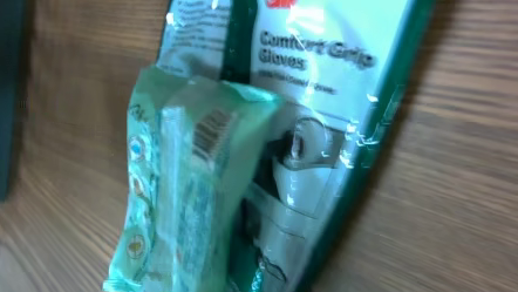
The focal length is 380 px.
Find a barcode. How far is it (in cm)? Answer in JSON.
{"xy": [212, 126], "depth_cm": 15.4}
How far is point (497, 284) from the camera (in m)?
0.12
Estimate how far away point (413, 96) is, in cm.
13.5
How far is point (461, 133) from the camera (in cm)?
12.5
